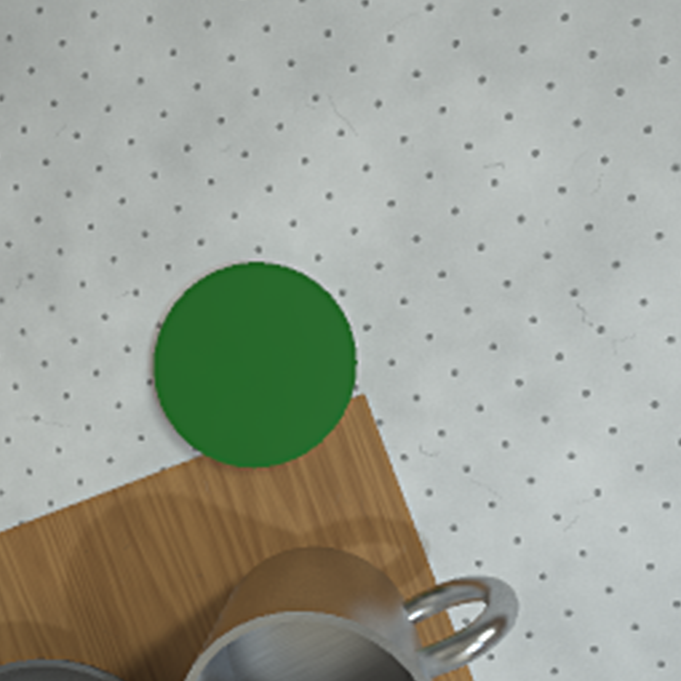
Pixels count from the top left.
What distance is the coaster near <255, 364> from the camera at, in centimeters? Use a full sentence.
From the lens, the coaster near <255, 364> is about 30.7 centimetres away.

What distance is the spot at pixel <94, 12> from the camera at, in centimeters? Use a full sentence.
From the lens, the spot at pixel <94, 12> is about 32.3 centimetres away.

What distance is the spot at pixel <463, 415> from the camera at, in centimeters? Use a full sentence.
From the lens, the spot at pixel <463, 415> is about 31.1 centimetres away.

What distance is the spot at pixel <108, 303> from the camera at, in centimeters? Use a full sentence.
From the lens, the spot at pixel <108, 303> is about 31.4 centimetres away.

